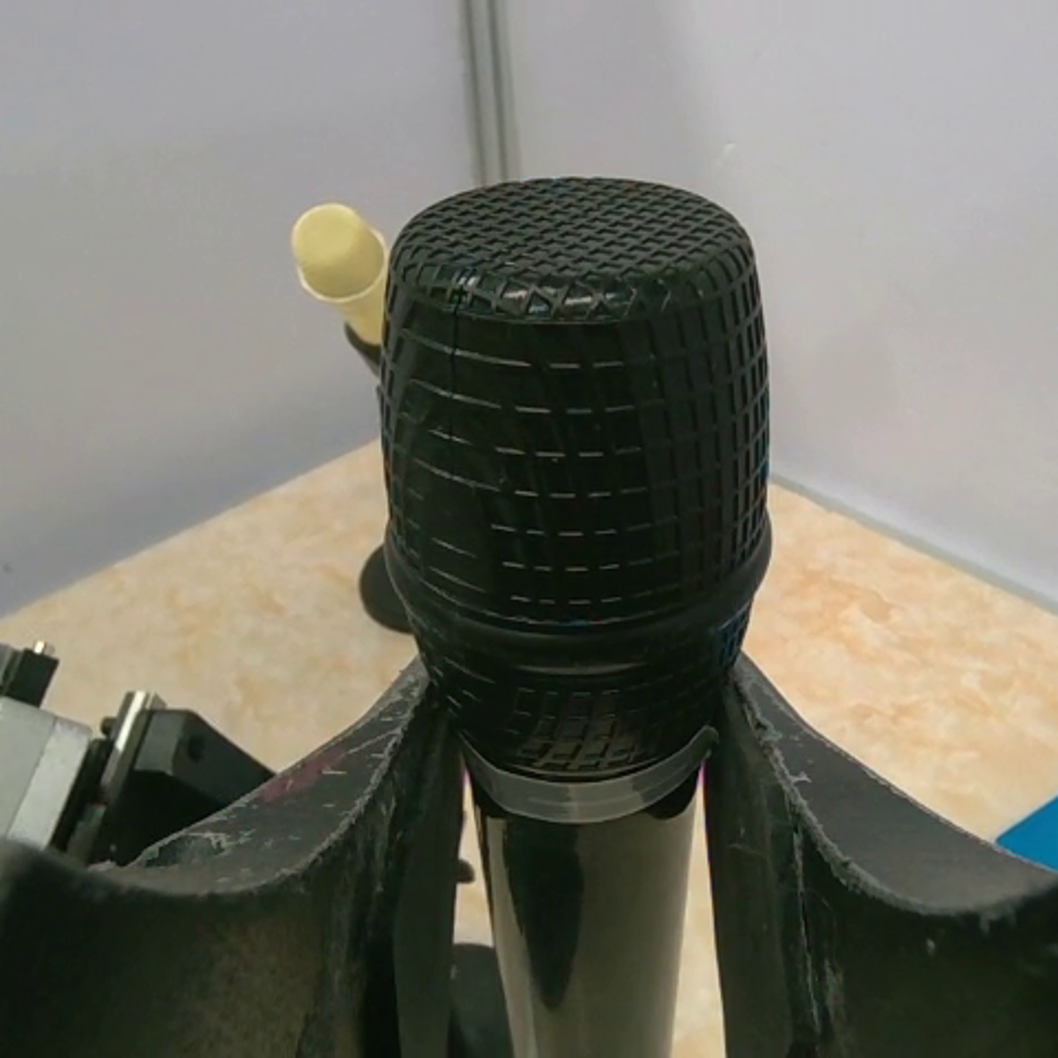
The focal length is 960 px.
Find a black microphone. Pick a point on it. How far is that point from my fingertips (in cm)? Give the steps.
Where the fingertips would meet: at (594, 667), depth ≈ 14.9 cm
Black microphone: at (576, 353), depth ≈ 8.6 cm
Ahead = object depth - fingertip depth = 8.6 - 14.9 = -6.3 cm
Right of the fingertips ≈ 0.0 cm
Down from the fingertips ≈ -3.7 cm
Distance = √(ahead² + right² + down²) = √((-6.3)² + 0.0² + (-3.7)²) = 7.3 cm
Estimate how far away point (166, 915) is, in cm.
4.2
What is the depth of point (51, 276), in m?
0.68
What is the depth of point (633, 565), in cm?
9.7
